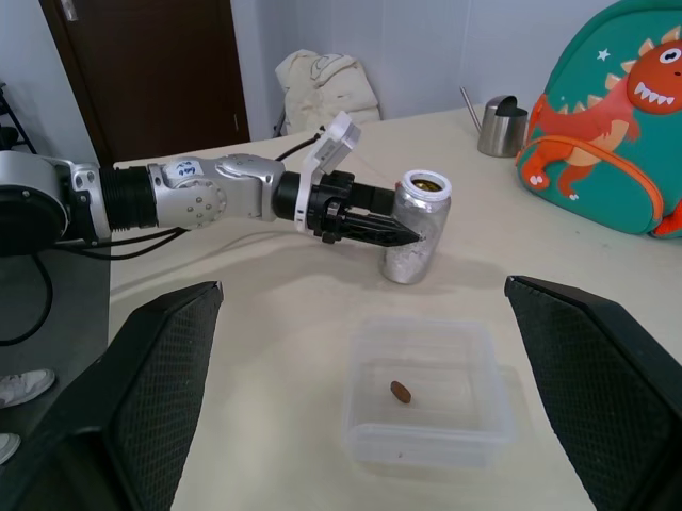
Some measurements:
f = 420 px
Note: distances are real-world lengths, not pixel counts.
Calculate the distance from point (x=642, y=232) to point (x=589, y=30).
264 mm
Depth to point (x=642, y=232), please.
503 mm
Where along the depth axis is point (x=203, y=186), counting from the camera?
372 mm
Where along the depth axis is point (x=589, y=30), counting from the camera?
528 mm
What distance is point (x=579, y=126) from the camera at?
537 mm
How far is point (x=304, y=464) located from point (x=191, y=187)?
242 mm
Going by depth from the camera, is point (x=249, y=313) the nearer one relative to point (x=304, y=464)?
No
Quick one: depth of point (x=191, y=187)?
368 mm
